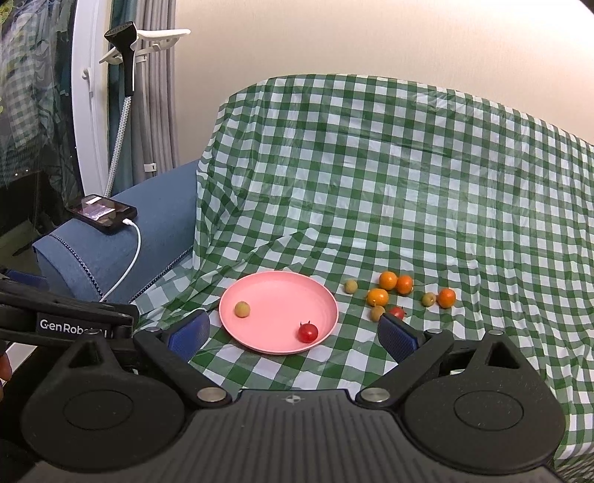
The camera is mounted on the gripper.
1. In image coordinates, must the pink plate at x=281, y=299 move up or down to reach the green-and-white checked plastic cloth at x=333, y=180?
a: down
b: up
b
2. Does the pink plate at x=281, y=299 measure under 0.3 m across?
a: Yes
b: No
a
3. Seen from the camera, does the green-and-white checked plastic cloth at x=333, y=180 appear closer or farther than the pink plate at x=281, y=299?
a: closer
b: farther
b
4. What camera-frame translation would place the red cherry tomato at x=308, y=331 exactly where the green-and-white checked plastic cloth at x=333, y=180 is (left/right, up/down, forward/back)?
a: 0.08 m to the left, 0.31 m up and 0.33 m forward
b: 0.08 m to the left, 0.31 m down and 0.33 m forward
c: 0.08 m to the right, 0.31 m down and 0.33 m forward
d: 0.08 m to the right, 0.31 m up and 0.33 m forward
d
